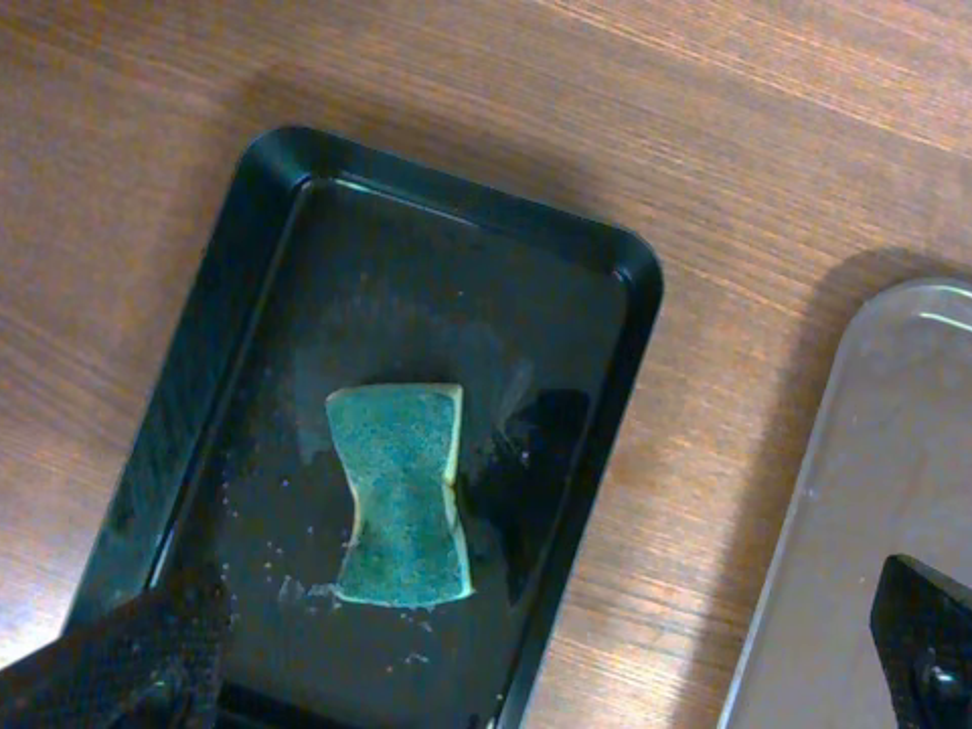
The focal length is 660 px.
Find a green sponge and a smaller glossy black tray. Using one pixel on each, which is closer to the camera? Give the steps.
Green sponge: pixel (395, 422), depth ≈ 27.7 cm
Smaller glossy black tray: pixel (389, 274), depth ≈ 31.4 cm
Depths: 27.7 < 31.4
Closer to the camera: green sponge
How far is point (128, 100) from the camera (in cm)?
32.4
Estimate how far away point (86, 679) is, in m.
0.07
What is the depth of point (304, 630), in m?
0.30
